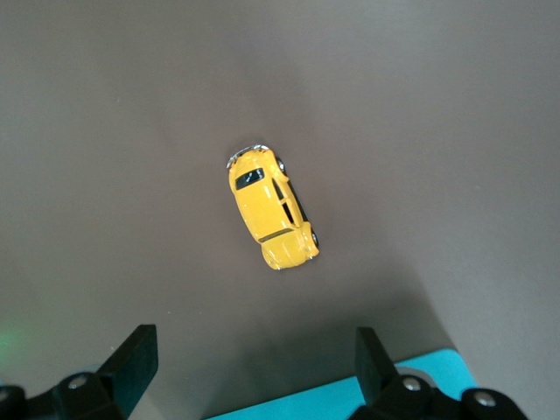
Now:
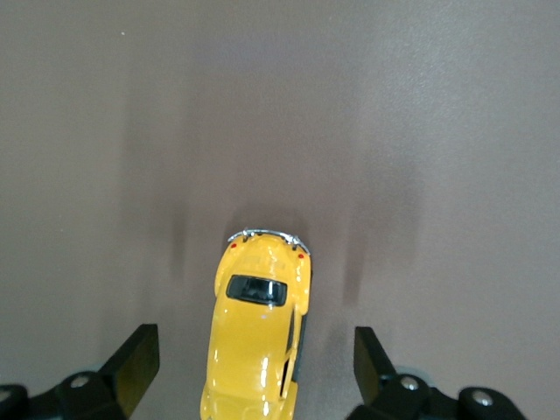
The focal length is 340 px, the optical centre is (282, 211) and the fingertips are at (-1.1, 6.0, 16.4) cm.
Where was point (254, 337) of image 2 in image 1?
[259, 198]
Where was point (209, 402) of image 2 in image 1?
[264, 248]
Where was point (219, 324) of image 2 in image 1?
[240, 205]
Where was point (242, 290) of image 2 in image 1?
[242, 183]
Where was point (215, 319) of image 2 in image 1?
[238, 204]
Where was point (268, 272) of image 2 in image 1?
[250, 167]
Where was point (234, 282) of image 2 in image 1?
[237, 182]
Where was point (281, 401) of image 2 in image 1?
[297, 228]
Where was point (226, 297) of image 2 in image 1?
[237, 191]
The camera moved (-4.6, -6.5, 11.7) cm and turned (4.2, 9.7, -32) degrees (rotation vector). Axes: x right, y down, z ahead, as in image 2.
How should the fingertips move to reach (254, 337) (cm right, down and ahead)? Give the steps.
Match in image 1: (259, 198)
Lens distortion: small
Without the rotation = (259, 198) rotated by (-4.2, -9.7, 32) degrees = (207, 195)
Shift in y = 195 - 337 = -142 px
Pixels from centre = 195 - 211 = -16 px
Depth = (focal length * move down - pixels from centre * move ahead) / shift = (340 * (-6.5) - (-16) * 11.7) / (-142) = (-2210 - (-187.2)) / (-142) = -2022.8 / (-142) = 14.2 cm
Right of the camera = (x - centre x) * depth / focal length = (254 - 282) * 14.2 / 340 = -1.2 cm
Down from the camera = (y - centre y) * depth / focal length = (337 - 211) * 14.2 / 340 = 5.3 cm
From the fingertips = (right, down, depth) - fingertips = (-1.2, 5.3, 14.2) - (-1.1, 6.0, 16.4) = (-0.1, -0.7, -2.2) cm
Would closing now pinch that exact spot? yes
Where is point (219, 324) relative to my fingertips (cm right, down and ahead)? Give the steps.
Match in image 1: (240, 205)
Lens distortion: small
Without the rotation = (240, 205) rotated by (-4.2, -9.7, 32) degrees = (186, 191)
Shift in y = 191 - 324 = -133 px
Pixels from centre = 191 - 211 = -20 px
Depth = (focal length * move down - pixels from centre * move ahead) / shift = (340 * (-6.5) - (-20) * 11.7) / (-133) = (-2210 - (-234)) / (-133) = -1976 / (-133) = 14.9 cm
Right of the camera = (x - centre x) * depth / focal length = (219 - 282) * 14.9 / 340 = -2.8 cm
Down from the camera = (y - centre y) * depth / focal length = (324 - 211) * 14.9 / 340 = 5.0 cm
From the fingertips = (right, down, depth) - fingertips = (-2.8, 5.0, 14.9) - (-1.1, 6.0, 16.4) = (-1.7, -1.0, -1.5) cm
Would closing now pinch that exact spot? maybe
